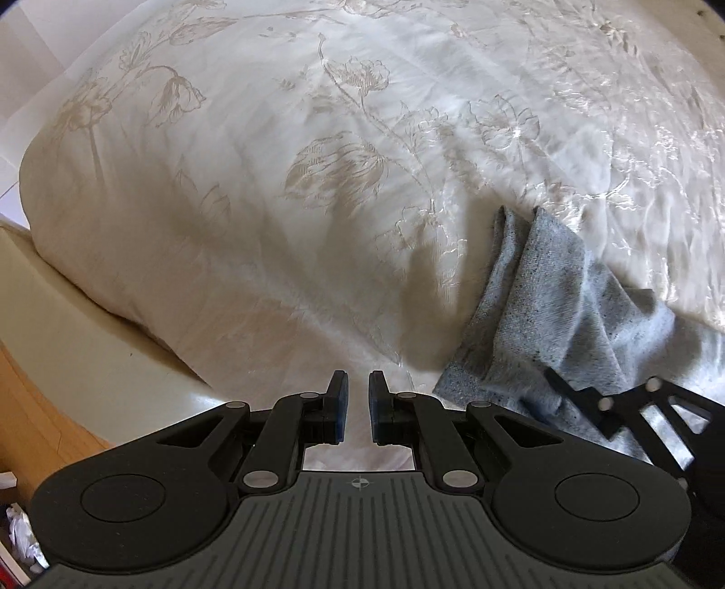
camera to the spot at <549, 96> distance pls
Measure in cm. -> Maybe 24.4 cm.
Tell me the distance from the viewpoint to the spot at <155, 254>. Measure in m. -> It's about 0.189 m away.
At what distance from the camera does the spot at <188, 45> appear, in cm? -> Estimated at 18.3 cm.
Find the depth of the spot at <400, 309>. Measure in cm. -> The spot at <400, 309> sits about 19.5 cm away.
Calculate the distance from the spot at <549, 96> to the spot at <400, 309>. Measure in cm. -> approx 26.4 cm
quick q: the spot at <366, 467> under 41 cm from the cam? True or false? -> True.
